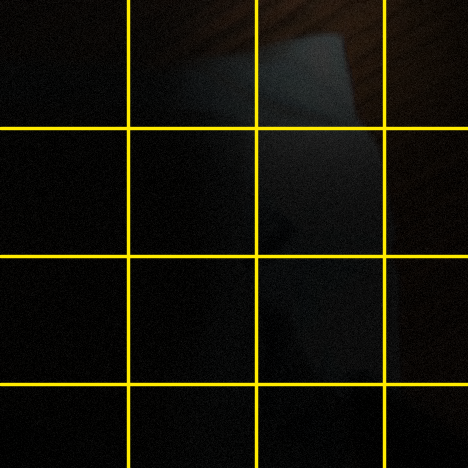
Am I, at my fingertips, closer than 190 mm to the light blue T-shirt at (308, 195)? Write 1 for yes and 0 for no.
1

